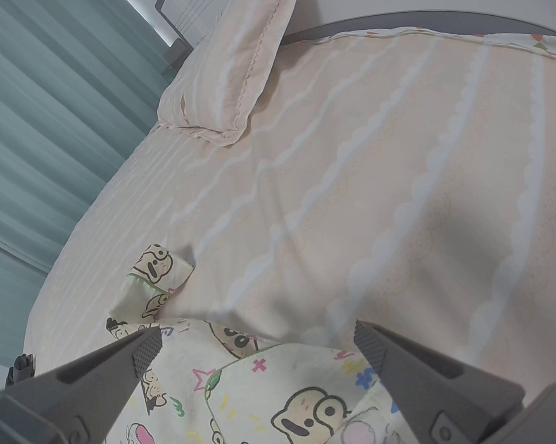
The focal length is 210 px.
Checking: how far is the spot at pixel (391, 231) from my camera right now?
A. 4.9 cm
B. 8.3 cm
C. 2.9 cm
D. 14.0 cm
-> D.
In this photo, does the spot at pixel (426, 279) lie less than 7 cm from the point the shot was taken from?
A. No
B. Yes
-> A.
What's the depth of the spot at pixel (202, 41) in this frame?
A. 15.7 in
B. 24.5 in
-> B.
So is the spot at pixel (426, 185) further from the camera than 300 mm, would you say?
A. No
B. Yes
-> A.
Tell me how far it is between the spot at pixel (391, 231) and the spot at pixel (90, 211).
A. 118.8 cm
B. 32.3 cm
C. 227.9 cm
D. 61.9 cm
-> A.
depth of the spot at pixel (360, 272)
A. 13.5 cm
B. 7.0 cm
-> A.
